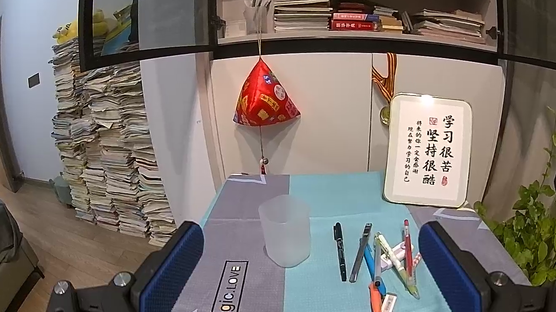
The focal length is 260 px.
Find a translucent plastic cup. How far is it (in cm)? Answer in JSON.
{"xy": [286, 231], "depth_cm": 35.3}
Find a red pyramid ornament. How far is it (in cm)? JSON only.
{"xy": [265, 98], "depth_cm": 68.2}
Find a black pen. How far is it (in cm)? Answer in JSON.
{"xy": [341, 256], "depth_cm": 39.9}
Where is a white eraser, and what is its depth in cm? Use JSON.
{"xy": [386, 311], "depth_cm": 28.5}
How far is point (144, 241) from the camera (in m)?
1.065
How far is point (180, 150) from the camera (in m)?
0.815
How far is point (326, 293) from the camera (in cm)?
33.2
